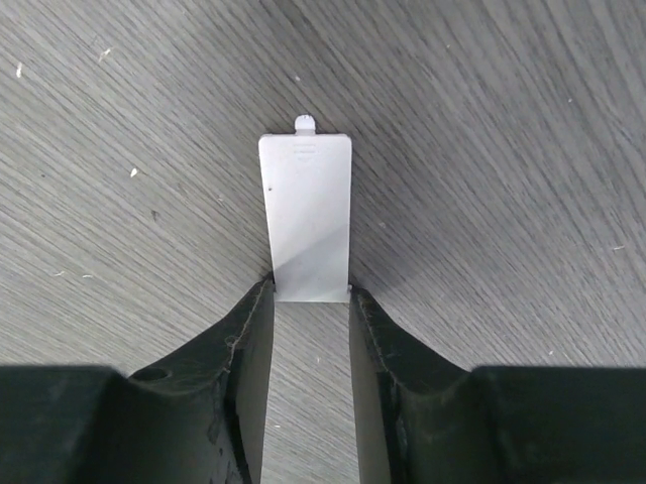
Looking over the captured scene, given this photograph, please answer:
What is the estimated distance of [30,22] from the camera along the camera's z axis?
97 millimetres

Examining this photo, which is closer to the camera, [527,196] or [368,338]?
[368,338]

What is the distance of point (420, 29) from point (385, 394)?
0.078m

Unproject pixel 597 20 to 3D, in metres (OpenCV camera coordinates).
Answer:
(0.059, -0.048, 0.094)

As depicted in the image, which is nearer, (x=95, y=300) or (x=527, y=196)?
(x=527, y=196)

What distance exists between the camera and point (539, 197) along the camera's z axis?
12.3 centimetres

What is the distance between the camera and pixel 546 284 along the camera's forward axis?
0.476ft

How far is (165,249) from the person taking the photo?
0.459 feet

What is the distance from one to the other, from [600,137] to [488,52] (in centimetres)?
3.9

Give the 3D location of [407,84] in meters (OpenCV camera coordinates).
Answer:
(0.020, -0.038, 0.104)

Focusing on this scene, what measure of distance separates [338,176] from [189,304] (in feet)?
0.250

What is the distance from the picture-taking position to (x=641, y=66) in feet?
0.327

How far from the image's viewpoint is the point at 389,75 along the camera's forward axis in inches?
4.04

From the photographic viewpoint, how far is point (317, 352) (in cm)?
17.3

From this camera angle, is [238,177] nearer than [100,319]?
Yes

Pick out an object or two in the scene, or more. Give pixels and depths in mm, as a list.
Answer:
- white battery cover [306, 216]: 126 mm

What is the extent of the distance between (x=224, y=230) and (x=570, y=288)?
11.6 centimetres

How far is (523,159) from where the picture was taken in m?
0.116
